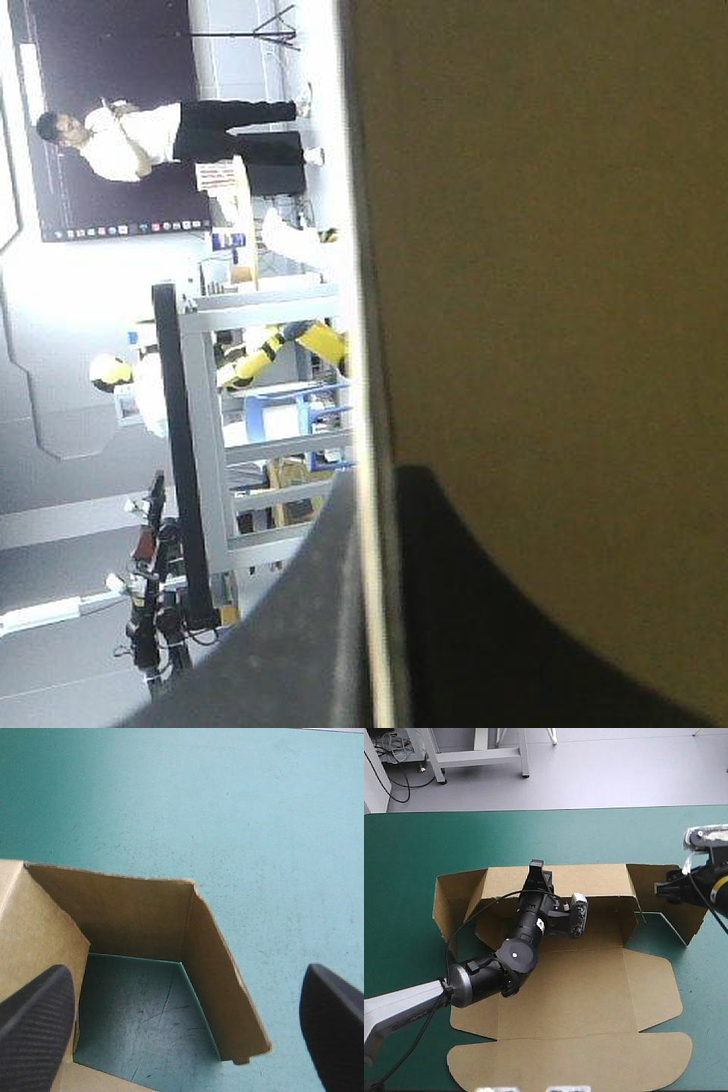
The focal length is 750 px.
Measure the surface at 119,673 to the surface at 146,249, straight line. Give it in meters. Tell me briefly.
approx 2.69 meters
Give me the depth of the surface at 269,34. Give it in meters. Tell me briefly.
Somewhere near 4.95 meters.
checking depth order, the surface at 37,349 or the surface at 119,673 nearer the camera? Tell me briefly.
That would be the surface at 119,673.
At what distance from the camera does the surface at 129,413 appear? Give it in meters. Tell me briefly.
Looks like 2.67 meters.
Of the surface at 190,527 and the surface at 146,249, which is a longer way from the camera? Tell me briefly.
the surface at 146,249
